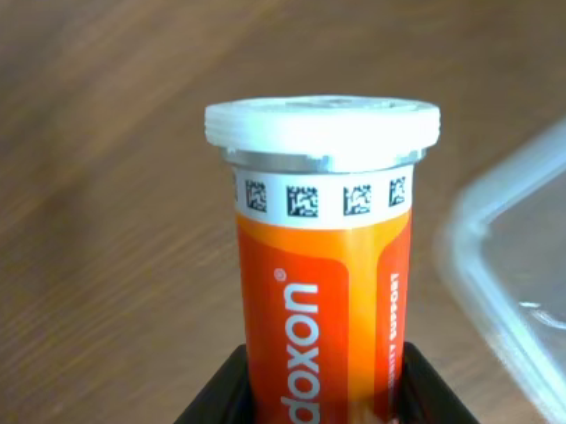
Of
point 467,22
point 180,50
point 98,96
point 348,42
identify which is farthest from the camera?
point 98,96

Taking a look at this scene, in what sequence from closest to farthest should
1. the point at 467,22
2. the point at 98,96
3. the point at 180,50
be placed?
the point at 467,22 < the point at 180,50 < the point at 98,96

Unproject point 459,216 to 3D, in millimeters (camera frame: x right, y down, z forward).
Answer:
(105, 2, 258)

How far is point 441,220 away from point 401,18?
0.119 metres

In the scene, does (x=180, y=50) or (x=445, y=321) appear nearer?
(x=445, y=321)

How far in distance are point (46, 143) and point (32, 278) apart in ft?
0.330

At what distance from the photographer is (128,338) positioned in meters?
0.336

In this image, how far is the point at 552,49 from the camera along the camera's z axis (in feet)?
0.754

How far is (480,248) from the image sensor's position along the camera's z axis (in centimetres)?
25.7

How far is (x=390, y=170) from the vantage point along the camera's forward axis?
0.206 feet

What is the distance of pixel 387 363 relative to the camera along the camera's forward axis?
0.073 metres

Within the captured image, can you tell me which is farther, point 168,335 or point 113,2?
point 168,335

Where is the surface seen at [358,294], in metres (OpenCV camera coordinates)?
(0.011, 0.012, 0.067)

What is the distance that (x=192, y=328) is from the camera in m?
0.321

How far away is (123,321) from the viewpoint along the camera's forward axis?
0.335 meters

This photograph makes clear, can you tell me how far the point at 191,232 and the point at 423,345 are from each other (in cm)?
16.8

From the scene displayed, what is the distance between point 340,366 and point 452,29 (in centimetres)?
23.0

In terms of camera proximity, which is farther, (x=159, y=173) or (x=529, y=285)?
(x=159, y=173)

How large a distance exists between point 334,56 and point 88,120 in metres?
0.172

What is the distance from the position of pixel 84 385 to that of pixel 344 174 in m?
0.358

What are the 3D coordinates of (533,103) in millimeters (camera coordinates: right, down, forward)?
(139, -61, 237)

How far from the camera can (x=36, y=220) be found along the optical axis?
34.2 cm

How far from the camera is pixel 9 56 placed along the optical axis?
0.327 meters
